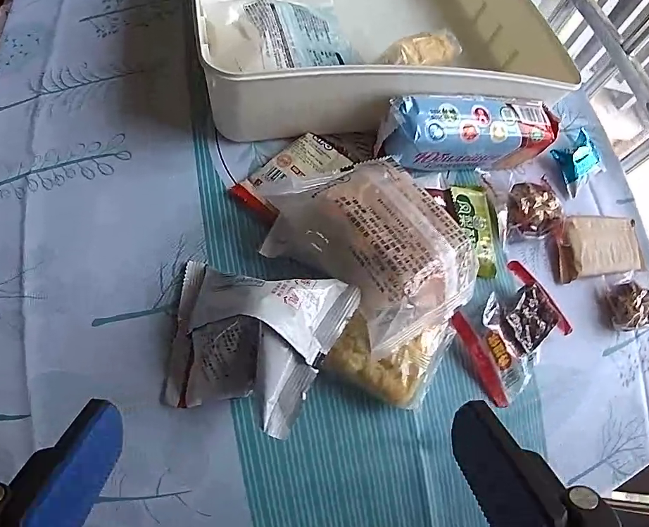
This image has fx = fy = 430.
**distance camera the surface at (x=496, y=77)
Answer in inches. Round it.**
11 in

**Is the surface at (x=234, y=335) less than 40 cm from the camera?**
yes

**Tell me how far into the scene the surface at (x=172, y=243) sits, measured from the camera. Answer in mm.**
290 mm

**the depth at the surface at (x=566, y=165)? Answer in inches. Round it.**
15 in

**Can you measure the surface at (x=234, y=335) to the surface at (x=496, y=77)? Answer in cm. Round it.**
26 cm

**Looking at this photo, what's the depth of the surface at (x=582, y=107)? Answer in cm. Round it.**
43 cm

